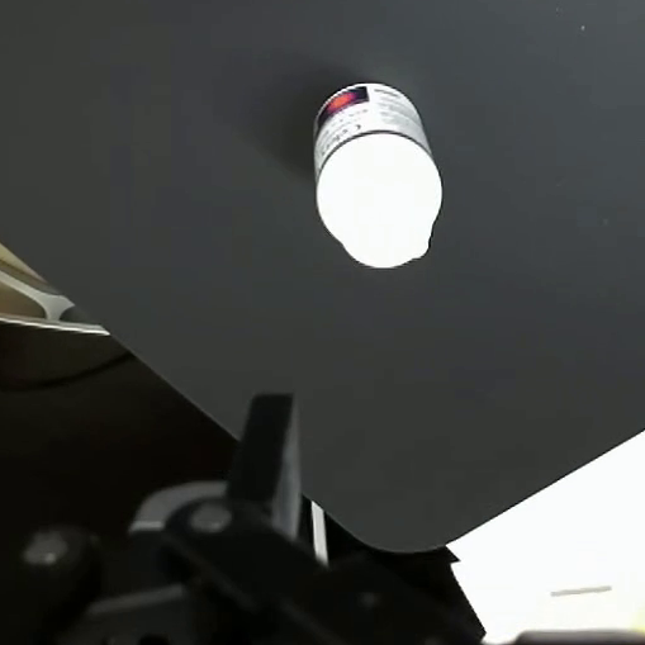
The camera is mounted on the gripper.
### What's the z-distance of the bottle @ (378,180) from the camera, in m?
Looks like 0.400 m.

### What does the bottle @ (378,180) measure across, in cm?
Probably around 5.5 cm.

